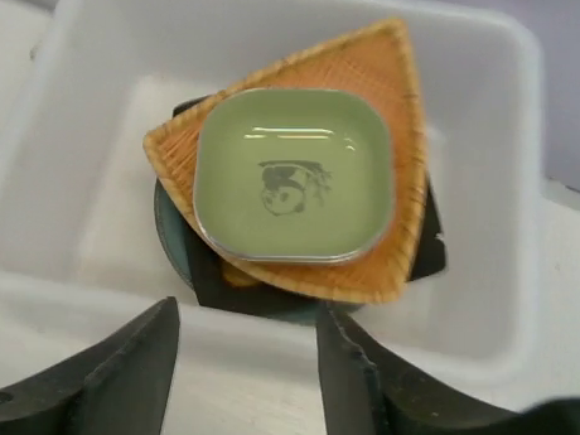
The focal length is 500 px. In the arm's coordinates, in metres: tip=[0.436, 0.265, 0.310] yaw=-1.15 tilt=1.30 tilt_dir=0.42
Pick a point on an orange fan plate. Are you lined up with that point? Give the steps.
Orange fan plate: pixel (387, 68)
Going straight down, the gripper lands at: (260, 416)
Error right in the image ~ 0.100 m
Error up in the image ~ 0.252 m
Image right, in the arm's axes = (cos(yaw), sin(yaw)) = (cos(-1.15), sin(-1.15)) = (0.408, -0.913)
Image up, in the arm's axes = (-sin(yaw), cos(yaw)) = (0.913, 0.408)
Move = error right * image right + error up * image up = 0.100 * (0.408, -0.913) + 0.252 * (0.913, 0.408) = (0.271, 0.012) m
Goal = tip + move = (0.436, 0.265) + (0.271, 0.012) = (0.707, 0.277) m
Distance to move = sqrt(0.271**2 + 0.012**2) = 0.271 m
Lined up (within 0.02 m)? 0.271 >= 0.02, so no
